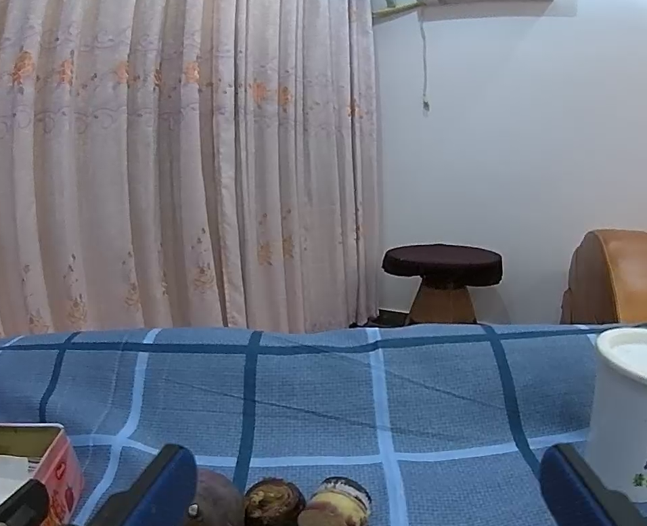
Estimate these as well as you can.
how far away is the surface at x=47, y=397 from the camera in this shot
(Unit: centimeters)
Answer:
Roughly 31.9 cm.
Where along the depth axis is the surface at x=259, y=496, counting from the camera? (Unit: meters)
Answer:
Roughly 0.205 m.
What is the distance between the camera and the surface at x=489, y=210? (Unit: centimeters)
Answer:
Roughly 233.0 cm.
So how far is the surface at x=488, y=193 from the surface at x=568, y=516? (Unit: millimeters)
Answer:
Roughly 2471 mm.
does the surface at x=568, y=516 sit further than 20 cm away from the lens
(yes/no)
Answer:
No.
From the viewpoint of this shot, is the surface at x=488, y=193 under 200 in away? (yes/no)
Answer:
Yes.
